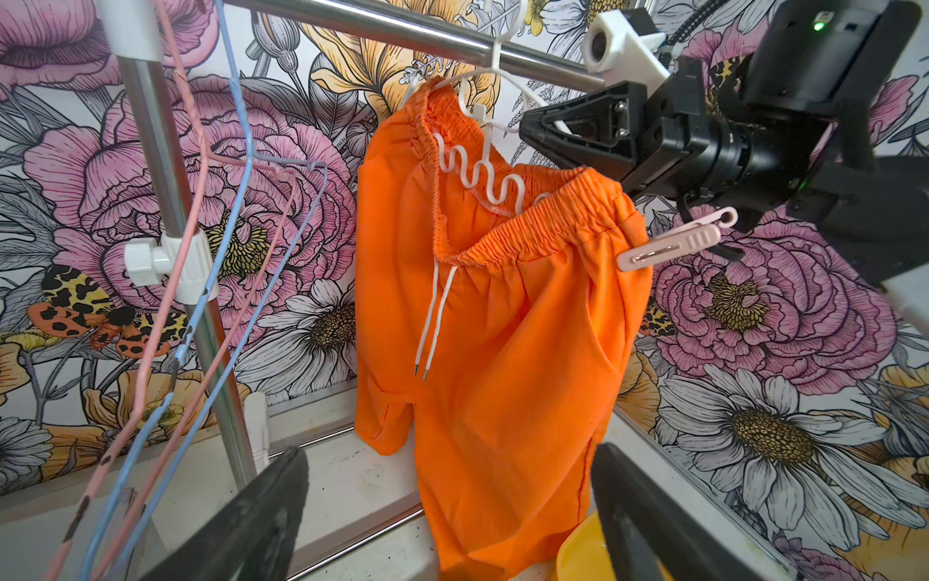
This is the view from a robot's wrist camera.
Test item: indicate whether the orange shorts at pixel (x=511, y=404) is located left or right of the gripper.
Right.
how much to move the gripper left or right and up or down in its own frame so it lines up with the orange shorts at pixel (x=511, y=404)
Right by 2.0 inches / down by 5.2 inches.
